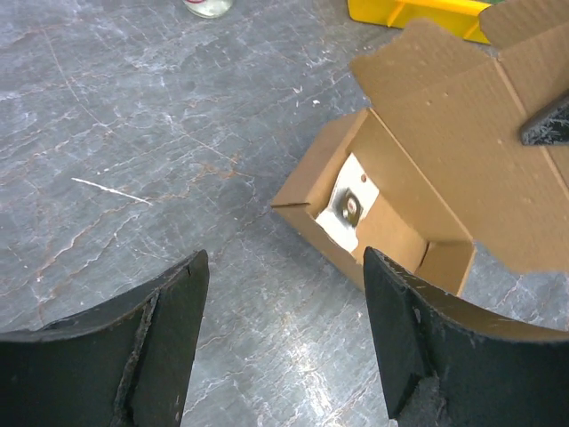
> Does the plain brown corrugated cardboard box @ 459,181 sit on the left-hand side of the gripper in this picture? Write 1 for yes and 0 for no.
0
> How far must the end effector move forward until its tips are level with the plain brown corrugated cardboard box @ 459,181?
Approximately 11.4 centimetres.
